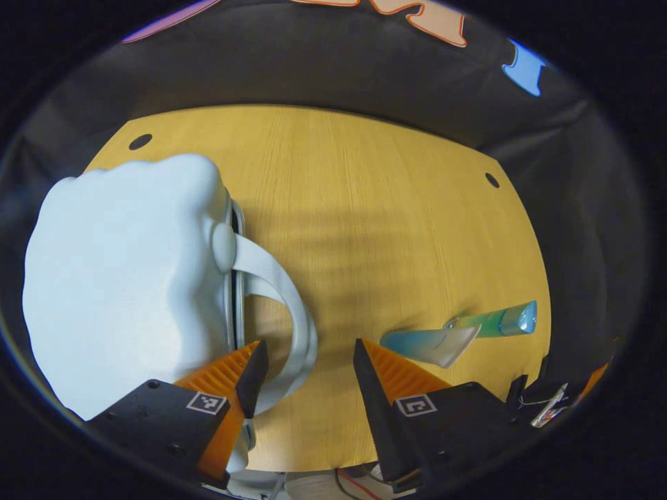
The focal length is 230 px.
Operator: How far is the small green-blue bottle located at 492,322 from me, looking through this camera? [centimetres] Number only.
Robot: 19.2
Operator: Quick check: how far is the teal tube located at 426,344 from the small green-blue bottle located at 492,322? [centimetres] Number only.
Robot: 10.8
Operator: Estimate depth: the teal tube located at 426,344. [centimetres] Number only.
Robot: 15.9
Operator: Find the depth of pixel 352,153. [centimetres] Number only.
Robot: 37.7
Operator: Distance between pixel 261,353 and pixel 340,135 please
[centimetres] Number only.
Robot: 43.3
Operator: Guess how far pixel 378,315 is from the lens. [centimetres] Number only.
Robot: 27.3
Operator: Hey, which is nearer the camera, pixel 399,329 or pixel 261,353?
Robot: pixel 261,353
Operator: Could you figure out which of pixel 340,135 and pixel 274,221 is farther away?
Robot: pixel 340,135
